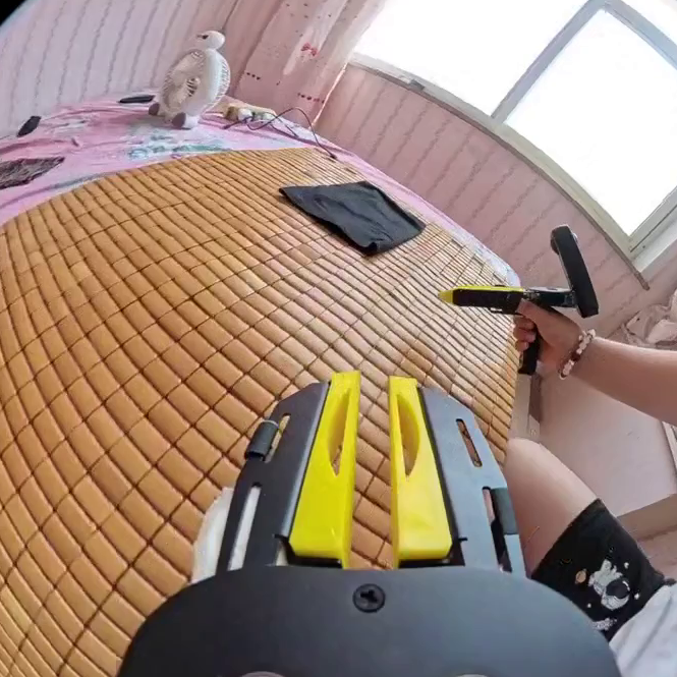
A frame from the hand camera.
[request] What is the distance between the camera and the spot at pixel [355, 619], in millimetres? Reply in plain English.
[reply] The spot at pixel [355, 619] has a depth from the camera of 36 millimetres.
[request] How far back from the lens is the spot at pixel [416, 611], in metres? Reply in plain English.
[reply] From the lens, the spot at pixel [416, 611] is about 0.036 metres away.
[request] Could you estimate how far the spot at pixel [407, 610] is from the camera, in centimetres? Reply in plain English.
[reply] The spot at pixel [407, 610] has a depth from the camera of 3.6 centimetres.
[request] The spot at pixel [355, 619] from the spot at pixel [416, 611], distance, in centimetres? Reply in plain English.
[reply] The segment joining the spot at pixel [355, 619] and the spot at pixel [416, 611] has a length of 1.2 centimetres.
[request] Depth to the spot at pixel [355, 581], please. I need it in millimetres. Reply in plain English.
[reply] Measured from the camera, the spot at pixel [355, 581] is 43 millimetres away.
